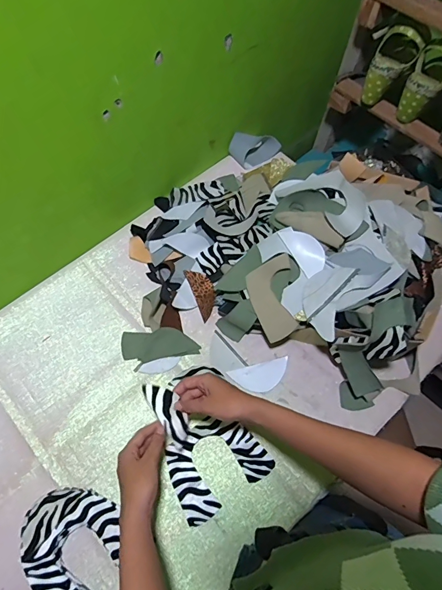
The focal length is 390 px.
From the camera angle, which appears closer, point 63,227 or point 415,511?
point 415,511

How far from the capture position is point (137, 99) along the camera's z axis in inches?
23.92

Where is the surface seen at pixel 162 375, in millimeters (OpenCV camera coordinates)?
(-103, 140, 682)

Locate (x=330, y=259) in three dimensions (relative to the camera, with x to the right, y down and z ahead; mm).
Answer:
(184, -60, 671)

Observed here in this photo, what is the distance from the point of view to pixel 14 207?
1.903ft

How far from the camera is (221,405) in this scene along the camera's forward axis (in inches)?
21.15

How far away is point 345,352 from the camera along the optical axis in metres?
0.644

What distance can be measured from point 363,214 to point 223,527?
0.558m

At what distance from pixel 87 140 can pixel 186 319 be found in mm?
345

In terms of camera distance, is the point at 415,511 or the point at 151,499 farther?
the point at 151,499

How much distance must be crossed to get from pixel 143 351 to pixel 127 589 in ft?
1.150

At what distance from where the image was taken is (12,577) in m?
0.541

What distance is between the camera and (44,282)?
29.01 inches

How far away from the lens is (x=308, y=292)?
65.7 cm

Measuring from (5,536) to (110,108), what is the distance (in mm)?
655

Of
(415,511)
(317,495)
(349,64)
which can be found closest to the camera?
(415,511)

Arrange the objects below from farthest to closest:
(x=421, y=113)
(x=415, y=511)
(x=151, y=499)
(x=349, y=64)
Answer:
(x=349, y=64), (x=421, y=113), (x=151, y=499), (x=415, y=511)

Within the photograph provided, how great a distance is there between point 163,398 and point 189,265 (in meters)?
0.281

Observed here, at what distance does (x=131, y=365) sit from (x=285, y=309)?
28.4 cm

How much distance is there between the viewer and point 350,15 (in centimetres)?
90.1

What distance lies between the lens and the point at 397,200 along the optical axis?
76.9 cm

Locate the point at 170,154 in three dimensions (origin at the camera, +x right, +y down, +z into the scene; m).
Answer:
(-0.100, -0.274, 0.755)
